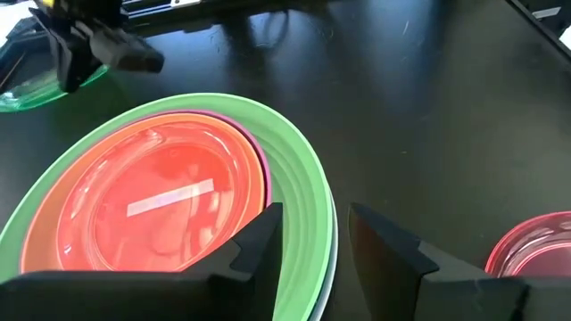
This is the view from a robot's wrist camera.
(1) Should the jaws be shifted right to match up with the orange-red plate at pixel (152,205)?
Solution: no
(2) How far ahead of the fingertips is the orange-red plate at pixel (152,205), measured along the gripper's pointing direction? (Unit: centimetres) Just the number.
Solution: 12.7
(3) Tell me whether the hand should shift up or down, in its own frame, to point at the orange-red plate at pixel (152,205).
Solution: down
